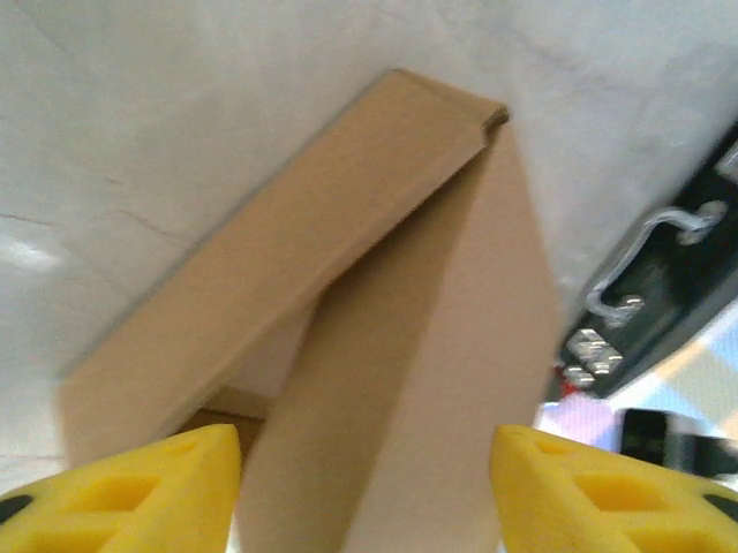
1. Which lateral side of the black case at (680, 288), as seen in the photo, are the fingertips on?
left
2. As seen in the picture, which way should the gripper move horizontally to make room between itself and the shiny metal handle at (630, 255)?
left
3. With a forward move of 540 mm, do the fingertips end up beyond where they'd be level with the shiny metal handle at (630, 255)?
Yes
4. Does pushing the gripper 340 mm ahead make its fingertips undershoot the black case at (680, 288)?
No
